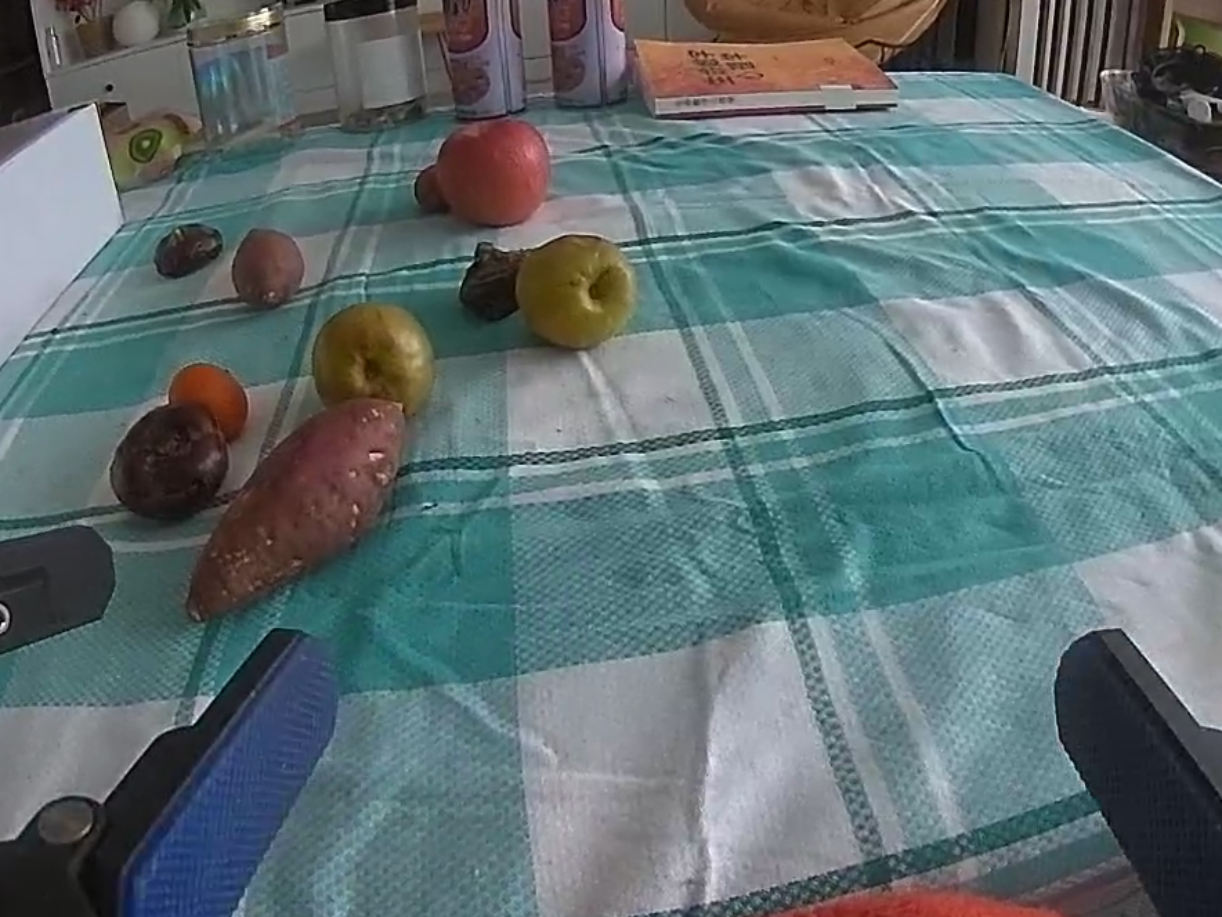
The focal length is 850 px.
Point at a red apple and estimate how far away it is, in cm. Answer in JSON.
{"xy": [490, 165], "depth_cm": 45.4}
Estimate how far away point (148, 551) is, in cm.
25.6
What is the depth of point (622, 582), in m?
0.250
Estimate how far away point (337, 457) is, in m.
0.250
